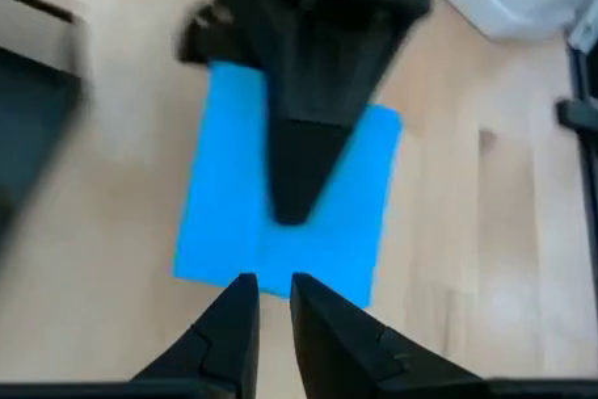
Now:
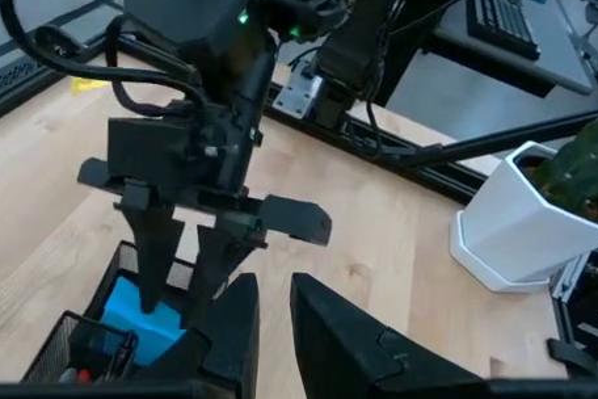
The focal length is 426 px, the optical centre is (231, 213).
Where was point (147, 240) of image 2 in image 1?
moved
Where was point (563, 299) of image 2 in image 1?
[582, 49]
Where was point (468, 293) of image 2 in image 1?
[455, 42]
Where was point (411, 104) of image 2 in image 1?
out of view
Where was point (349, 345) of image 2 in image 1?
on the gripper
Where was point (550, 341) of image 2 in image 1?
[561, 104]
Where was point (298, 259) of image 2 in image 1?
out of view
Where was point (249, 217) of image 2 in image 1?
moved
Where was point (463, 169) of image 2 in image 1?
out of view
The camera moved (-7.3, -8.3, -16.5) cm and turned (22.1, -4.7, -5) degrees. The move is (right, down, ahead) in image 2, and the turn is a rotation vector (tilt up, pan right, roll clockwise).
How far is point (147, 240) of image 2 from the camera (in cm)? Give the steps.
Same point in image 1: it moved, so can't triangulate
Depth by eye ~ 28.7 cm
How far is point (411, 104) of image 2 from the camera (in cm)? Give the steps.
Same point in image 1: out of view, so can't triangulate
Depth by eye ~ 242.7 cm
